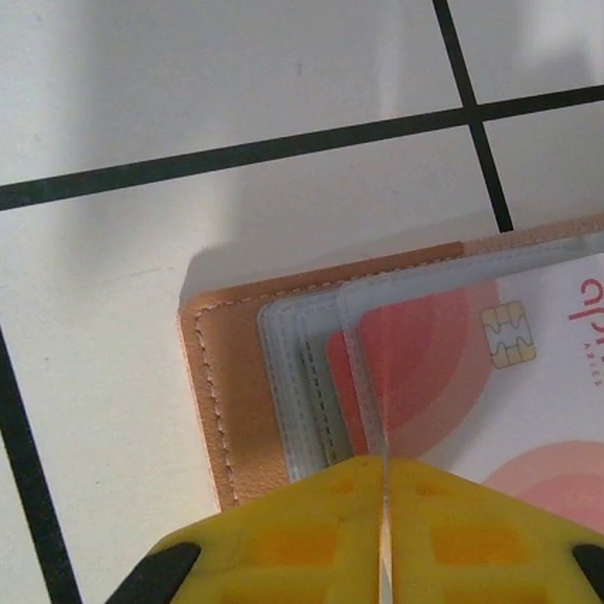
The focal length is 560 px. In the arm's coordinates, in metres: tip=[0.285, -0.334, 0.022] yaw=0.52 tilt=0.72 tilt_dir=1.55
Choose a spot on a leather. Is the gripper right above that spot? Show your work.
Leather: at (218, 321)
Where the gripper would land: (352, 470)
Gap right in the picture ≈ -0.026 m
Gap up in the picture ≈ 0.027 m
Picture right, in the arm's axes = (cos(yaw), sin(yaw)) = (cos(0.52), sin(0.52)) = (0.868, 0.497)
Picture up, in the arm's axes = (-sin(yaw), cos(yaw)) = (-0.497, 0.868)
Move = gap right × picture right + gap up × picture up = -0.026 × (0.868, 0.497) + 0.027 × (-0.497, 0.868) = (-0.036, 0.011) m
New position = tip + move = (0.285, -0.334) + (-0.036, 0.011) = (0.249, -0.323) m
Length of the move = √((-0.036)² + 0.011²) = 0.038 m
Lined up (within 0.02 m)? 0.038 ≥ 0.02, so no
